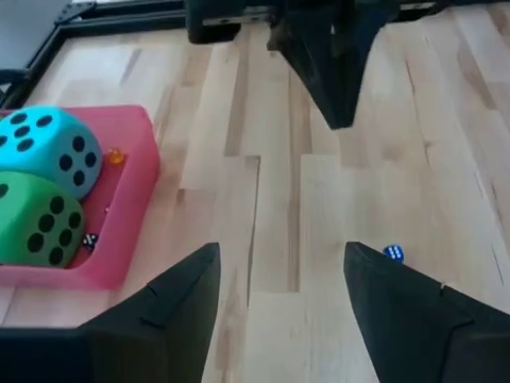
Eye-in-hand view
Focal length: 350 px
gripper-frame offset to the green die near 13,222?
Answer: The hand-frame displacement from the fingertips to the green die near 13,222 is 20.5 cm to the left, 6.0 cm down and 15.4 cm forward.
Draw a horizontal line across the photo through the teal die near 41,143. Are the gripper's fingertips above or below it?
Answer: The gripper's fingertips appear below the teal die near 41,143 in the photo.
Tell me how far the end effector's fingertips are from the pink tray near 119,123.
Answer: The distance separating the pink tray from the fingertips is 32.7 cm.
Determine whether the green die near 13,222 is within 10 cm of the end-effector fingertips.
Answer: No
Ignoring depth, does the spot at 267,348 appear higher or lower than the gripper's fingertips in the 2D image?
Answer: The spot at 267,348 is lower in the 2D image.
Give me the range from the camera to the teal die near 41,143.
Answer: From the lens, the teal die near 41,143 is about 32.4 cm away.
